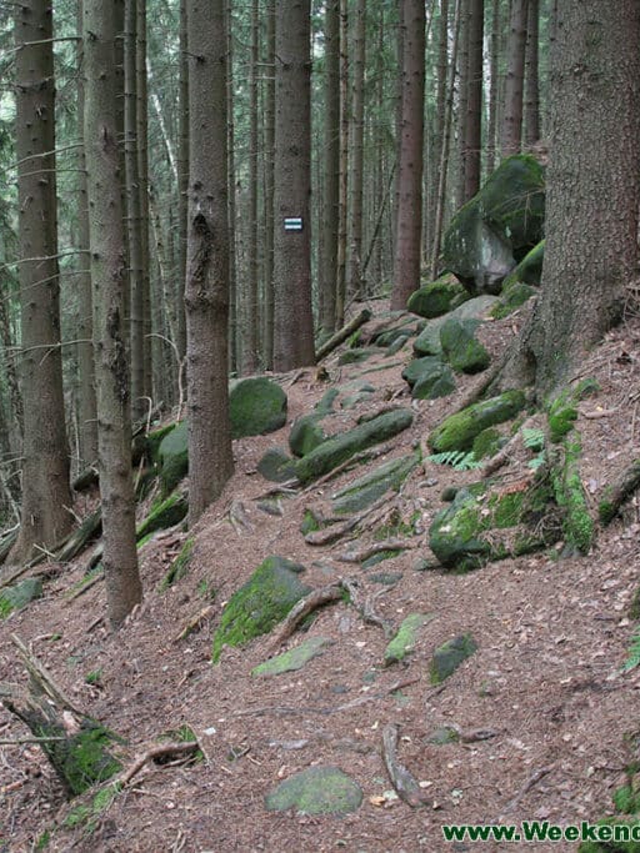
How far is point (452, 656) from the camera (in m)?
4.484
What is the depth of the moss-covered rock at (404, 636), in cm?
485.9
